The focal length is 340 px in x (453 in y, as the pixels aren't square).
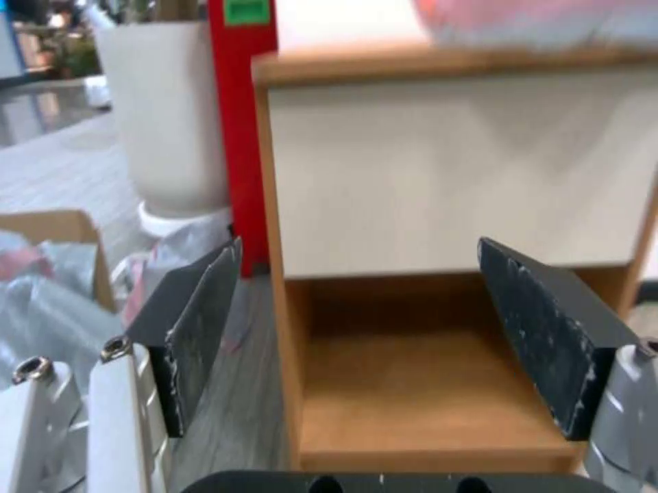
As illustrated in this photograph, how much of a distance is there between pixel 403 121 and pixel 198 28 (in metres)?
0.719

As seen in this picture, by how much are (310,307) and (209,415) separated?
0.744 ft

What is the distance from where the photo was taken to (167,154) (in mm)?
886

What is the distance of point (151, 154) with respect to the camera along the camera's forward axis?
889 millimetres

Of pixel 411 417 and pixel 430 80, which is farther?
pixel 411 417

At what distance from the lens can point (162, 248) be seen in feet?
2.444

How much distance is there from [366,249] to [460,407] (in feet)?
0.922

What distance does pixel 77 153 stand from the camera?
208.0 centimetres

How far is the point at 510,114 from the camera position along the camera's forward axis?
0.295m

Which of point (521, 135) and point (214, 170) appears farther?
point (214, 170)

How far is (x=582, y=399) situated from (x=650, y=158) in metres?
0.335

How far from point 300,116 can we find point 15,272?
0.506 m

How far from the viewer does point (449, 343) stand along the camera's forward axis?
0.594m

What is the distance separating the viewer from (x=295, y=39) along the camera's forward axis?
592 millimetres

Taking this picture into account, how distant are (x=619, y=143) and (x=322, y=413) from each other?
1.396 feet

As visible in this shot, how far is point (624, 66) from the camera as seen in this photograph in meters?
0.276

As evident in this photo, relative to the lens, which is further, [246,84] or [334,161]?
[246,84]

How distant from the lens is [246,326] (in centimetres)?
73.7

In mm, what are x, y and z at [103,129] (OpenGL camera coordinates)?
(-1743, 680, -2564)

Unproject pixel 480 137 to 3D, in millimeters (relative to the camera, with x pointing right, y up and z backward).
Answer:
(138, 75, -303)

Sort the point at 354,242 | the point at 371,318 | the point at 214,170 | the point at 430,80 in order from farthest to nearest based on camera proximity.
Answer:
1. the point at 214,170
2. the point at 371,318
3. the point at 354,242
4. the point at 430,80

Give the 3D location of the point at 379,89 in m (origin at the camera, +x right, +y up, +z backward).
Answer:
(0.044, 0.102, -0.288)

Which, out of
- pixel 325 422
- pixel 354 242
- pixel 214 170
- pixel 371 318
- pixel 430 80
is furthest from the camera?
pixel 214 170
